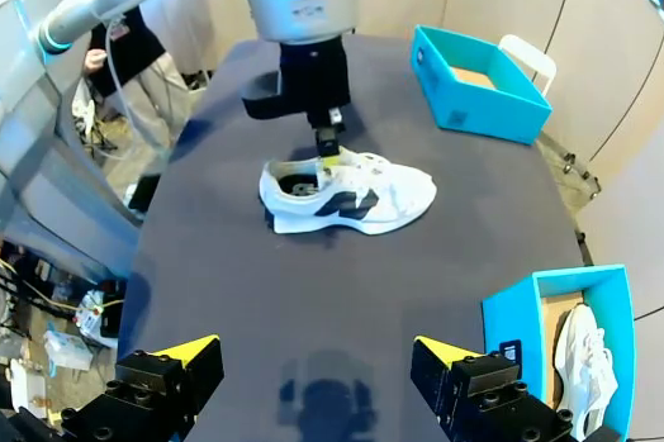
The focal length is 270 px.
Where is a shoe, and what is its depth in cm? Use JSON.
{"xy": [371, 195], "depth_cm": 39.2}
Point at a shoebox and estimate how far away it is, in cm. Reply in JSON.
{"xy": [479, 91], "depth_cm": 42.6}
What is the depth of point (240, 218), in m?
0.465
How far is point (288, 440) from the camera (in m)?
0.310
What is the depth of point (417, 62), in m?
0.616
